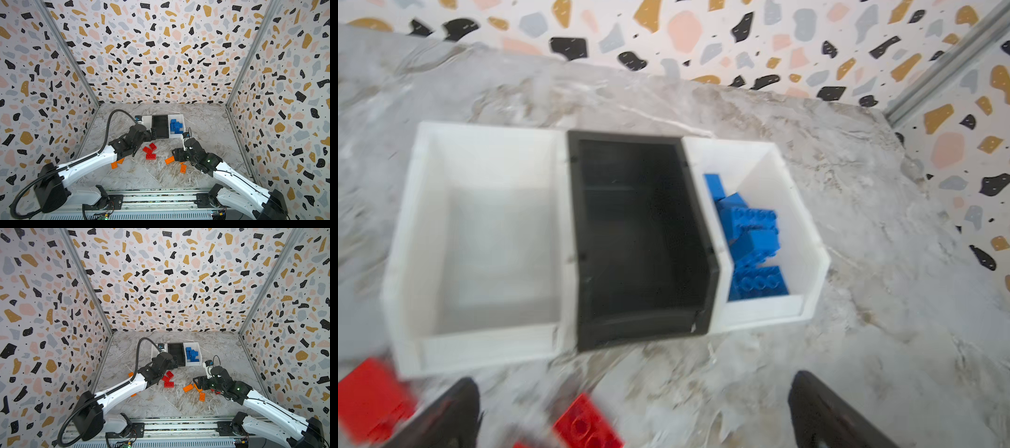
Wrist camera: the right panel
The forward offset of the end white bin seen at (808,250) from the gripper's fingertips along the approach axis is 20.5 cm.
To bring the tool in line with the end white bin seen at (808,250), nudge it right.
